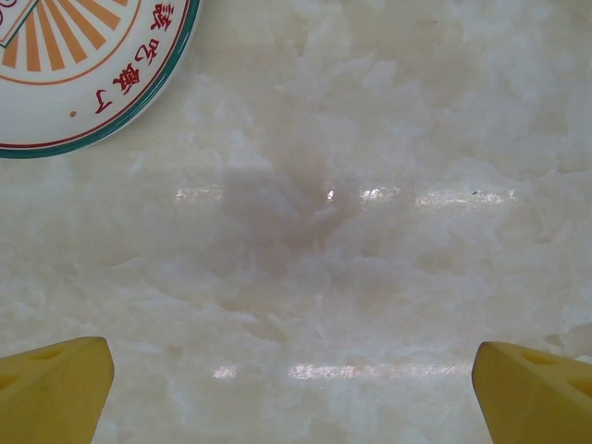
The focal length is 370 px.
Prompt: Determine whether the surface at <19, 54> is positioned farther from the camera than the surface at <26, 236>. (Y/N)
Response: N

Prompt: Let me know the depth of the surface at <354, 322>. Report lengths in centimetres. Number only.
Response: 23.8

Prompt: What's the z-distance of the surface at <484, 363> from the camera, in centimetres? Number only.
Response: 9.0

